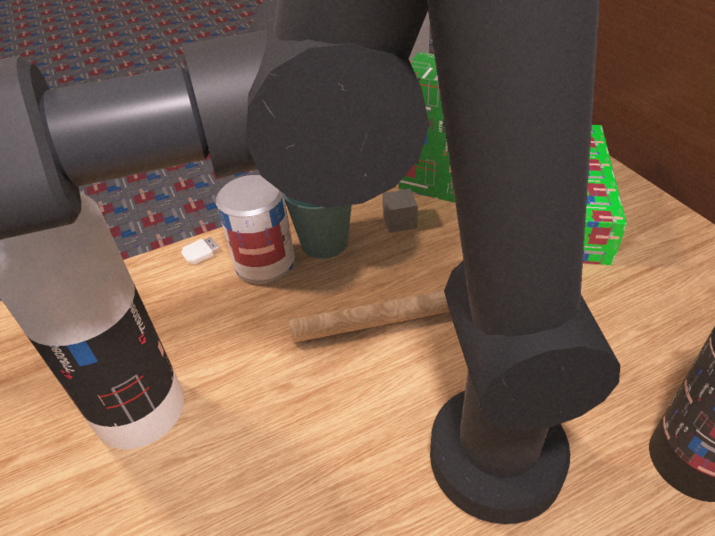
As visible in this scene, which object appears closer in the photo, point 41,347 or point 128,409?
point 41,347

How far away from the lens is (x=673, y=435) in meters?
0.469

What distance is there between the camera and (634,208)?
0.754 m

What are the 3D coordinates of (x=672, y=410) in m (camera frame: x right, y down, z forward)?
(0.255, 0.115, 0.470)

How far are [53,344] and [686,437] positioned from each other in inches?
19.30

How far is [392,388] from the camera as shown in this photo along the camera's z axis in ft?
1.891

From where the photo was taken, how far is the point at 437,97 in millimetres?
689

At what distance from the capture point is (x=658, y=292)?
64.8 centimetres

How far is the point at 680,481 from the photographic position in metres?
0.480

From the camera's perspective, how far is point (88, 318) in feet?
1.405

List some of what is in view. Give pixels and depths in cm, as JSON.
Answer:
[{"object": "plug", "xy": [199, 250], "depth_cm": 72.5}, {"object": "cube", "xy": [399, 210], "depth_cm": 72.3}, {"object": "can", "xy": [256, 229], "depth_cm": 62.8}]

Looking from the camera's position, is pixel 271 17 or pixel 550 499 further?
pixel 550 499

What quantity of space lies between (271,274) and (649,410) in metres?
0.416

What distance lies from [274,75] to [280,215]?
389mm

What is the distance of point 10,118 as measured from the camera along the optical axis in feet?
0.853

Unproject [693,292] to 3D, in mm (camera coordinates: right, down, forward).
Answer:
(373, 27, 645)

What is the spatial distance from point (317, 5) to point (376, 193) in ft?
0.325
